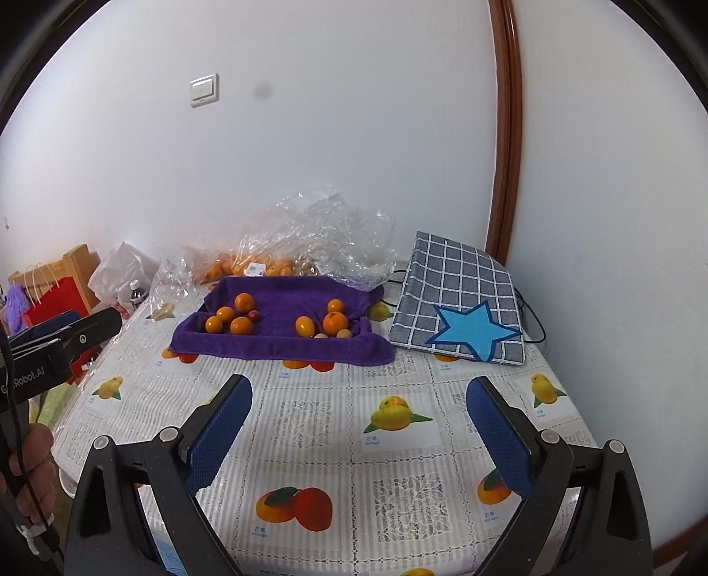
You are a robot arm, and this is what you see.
Q1. Distance from camera to pixel x=559, y=184: does it exceed 300 mm?
A1. yes

Q2. Along the viewing direction, how far away is pixel x=423, y=368? I need it in mm.
A2. roughly 405 mm

Q3. When you look at this picture and think about how far things are from the camera, which would you say is nearer, pixel x=509, y=228 or pixel x=374, y=425?
A3. pixel x=374, y=425

